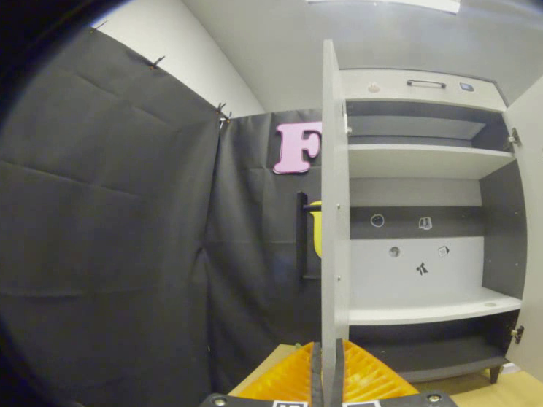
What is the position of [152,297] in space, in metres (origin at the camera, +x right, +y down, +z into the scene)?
(-0.542, 0.428, 0.841)

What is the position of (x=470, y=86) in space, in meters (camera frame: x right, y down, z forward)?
(0.546, -0.436, 0.422)

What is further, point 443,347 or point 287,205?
point 287,205

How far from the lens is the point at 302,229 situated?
0.330 m

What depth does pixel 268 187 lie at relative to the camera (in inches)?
46.02

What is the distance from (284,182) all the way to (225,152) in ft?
1.347

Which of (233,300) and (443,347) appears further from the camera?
(233,300)

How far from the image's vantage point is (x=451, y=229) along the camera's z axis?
0.616 metres

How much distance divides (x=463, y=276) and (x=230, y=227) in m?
1.065

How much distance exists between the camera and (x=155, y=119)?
925 mm

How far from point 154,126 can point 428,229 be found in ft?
3.984

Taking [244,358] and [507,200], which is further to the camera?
[244,358]

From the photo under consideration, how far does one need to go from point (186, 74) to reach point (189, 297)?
5.523ft

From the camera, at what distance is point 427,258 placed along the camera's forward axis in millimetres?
635

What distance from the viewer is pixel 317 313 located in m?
0.991

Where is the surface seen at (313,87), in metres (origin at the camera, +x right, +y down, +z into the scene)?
(0.364, -1.421, 2.187)

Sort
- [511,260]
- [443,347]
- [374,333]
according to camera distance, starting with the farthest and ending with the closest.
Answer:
[374,333] > [443,347] > [511,260]

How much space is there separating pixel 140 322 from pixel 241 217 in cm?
74.8

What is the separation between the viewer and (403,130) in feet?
2.306

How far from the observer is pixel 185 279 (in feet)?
3.429

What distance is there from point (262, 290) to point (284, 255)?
23.2 centimetres

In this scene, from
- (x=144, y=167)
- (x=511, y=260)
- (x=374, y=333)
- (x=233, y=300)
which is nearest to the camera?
(x=511, y=260)

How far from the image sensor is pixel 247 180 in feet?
3.949
